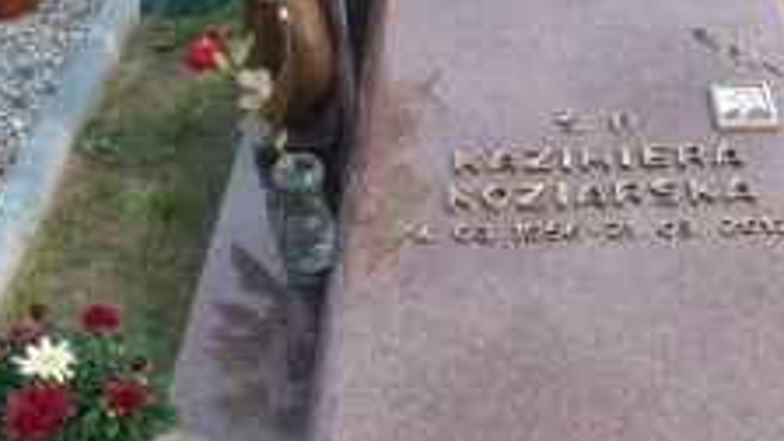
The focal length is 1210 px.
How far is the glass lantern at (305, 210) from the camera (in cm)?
177.0
